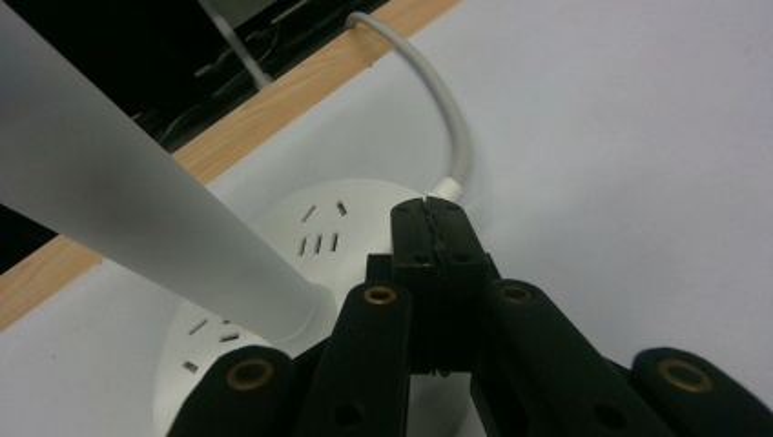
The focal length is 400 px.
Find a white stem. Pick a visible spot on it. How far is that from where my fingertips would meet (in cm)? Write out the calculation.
Where the fingertips would meet: at (420, 245), depth ≈ 11.4 cm
White stem: at (137, 210), depth ≈ 7.0 cm
Forward = object depth − fingertip depth = 7.0 − 11.4 = -4.4 cm
Right of the fingertips ≈ -5.4 cm
Down from the fingertips ≈ -0.9 cm
Straight-line distance = √(forward² + right² + down²) = √((-4.4)² + (-5.4)² + (-0.9)²) = 7.0 cm
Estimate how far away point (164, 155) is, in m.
0.07
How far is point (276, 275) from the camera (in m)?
0.10
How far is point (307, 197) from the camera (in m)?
0.16
